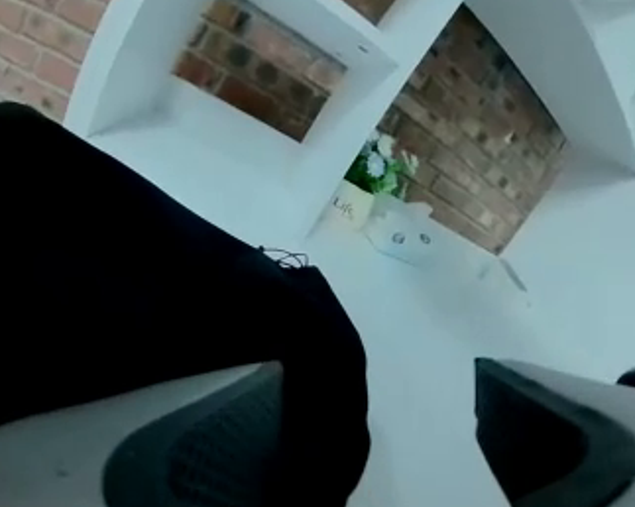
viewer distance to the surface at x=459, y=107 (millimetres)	601
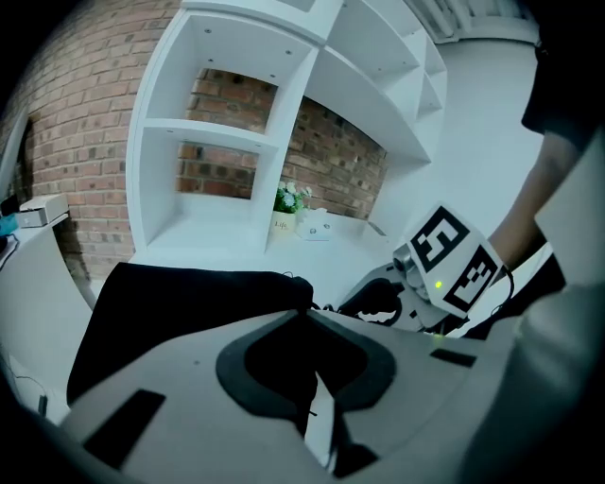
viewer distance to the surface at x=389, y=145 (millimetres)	563
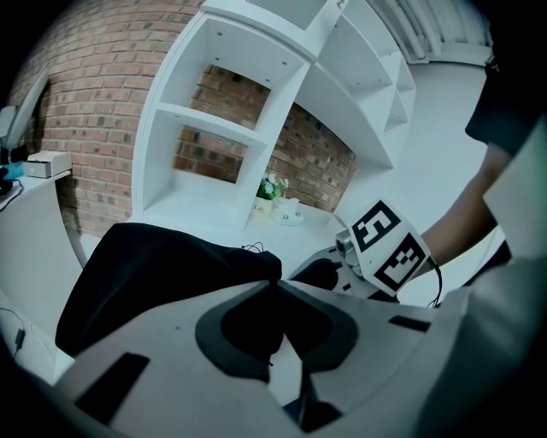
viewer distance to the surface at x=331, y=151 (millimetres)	696
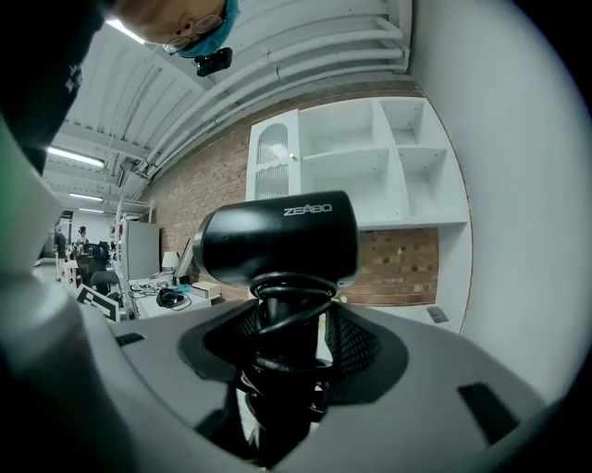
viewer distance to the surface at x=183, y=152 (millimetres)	1569
